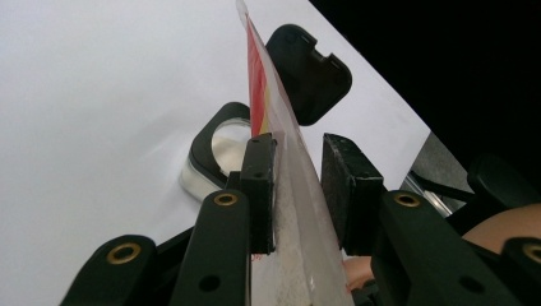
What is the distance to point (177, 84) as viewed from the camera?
12.72 inches

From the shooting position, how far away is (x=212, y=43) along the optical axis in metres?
0.364

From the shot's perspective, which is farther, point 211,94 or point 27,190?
point 211,94

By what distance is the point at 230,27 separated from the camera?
38.7cm

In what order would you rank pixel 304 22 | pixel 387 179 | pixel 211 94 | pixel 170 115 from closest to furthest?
pixel 170 115
pixel 211 94
pixel 387 179
pixel 304 22

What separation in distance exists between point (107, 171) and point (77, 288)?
0.241 meters

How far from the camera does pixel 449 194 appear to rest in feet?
4.151

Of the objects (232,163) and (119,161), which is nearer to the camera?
(119,161)

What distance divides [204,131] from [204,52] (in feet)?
0.566

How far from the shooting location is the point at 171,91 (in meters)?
0.317

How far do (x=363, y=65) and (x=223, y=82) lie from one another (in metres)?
0.254

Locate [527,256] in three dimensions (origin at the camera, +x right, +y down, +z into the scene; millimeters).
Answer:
(56, 23, 60)

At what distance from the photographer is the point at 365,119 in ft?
1.387

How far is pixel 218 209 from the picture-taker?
7.1 centimetres

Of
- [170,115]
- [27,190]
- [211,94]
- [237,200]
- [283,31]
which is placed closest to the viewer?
[237,200]

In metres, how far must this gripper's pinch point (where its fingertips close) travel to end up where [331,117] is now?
0.300

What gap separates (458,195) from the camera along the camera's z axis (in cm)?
124.1

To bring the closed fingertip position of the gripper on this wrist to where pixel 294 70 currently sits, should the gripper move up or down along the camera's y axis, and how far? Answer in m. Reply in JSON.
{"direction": "up", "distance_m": 0.072}

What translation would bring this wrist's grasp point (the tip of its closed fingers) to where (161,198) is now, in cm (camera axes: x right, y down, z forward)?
(-11.6, 3.7, 15.7)

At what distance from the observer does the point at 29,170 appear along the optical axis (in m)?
0.235

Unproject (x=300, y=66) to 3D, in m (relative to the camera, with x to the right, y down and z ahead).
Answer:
(0.023, -0.066, 0.212)

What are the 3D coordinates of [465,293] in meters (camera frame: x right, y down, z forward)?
(0.034, 0.025, 0.048)

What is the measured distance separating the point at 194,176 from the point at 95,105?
127 millimetres

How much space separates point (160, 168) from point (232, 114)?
0.102 m

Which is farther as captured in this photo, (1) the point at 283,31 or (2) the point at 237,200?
(1) the point at 283,31

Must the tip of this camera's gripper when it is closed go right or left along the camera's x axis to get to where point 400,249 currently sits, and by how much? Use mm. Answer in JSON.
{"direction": "right", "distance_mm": 20}
